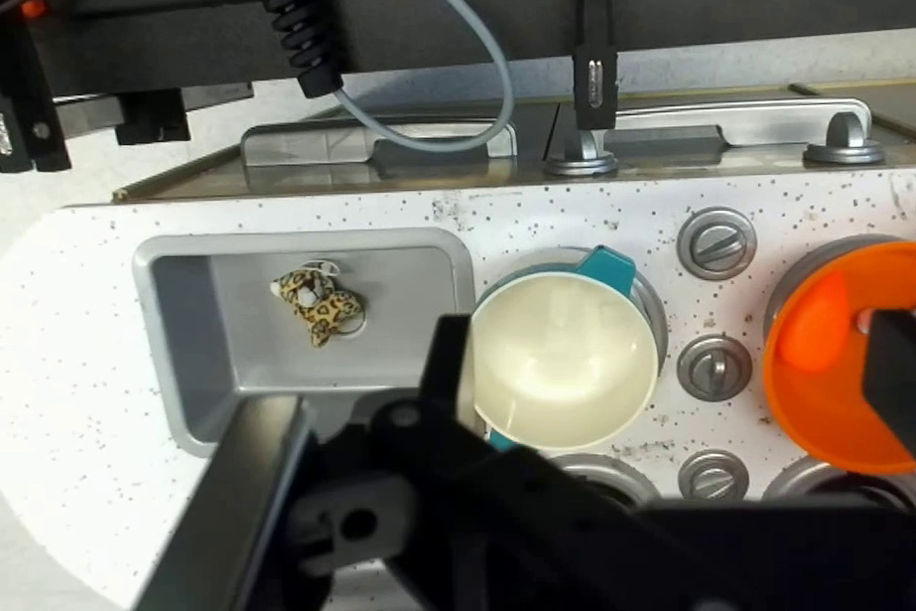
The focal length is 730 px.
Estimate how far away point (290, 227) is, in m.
0.538
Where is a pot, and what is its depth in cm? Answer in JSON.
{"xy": [563, 360], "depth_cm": 50.2}
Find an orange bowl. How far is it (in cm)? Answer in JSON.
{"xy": [810, 413], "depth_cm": 47.3}
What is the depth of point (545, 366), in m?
0.504
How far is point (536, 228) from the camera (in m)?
0.512
